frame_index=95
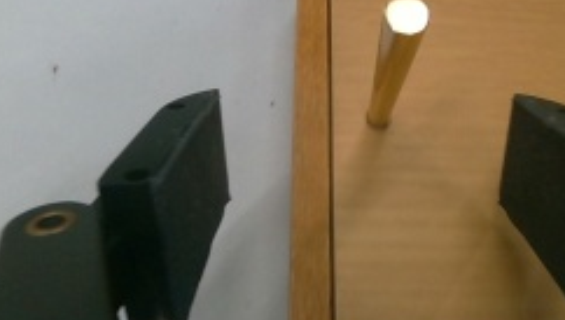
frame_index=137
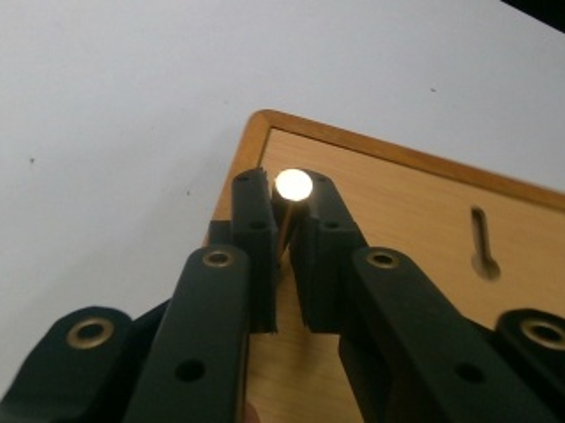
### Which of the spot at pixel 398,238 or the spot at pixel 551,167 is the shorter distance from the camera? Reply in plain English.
Between the spot at pixel 398,238 and the spot at pixel 551,167, the one that comes first in depth is the spot at pixel 398,238.

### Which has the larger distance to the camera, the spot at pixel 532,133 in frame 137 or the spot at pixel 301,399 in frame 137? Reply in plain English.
For the spot at pixel 532,133 in frame 137 versus the spot at pixel 301,399 in frame 137, the deeper object is the spot at pixel 532,133 in frame 137.

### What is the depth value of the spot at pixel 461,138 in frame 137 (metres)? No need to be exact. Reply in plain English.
Along the camera's viewing axis, the spot at pixel 461,138 in frame 137 is 0.21 m out.

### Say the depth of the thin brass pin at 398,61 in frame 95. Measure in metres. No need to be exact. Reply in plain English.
The image puts the thin brass pin at 398,61 in frame 95 at a depth of 0.09 m.

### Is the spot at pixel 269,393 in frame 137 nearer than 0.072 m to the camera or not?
no

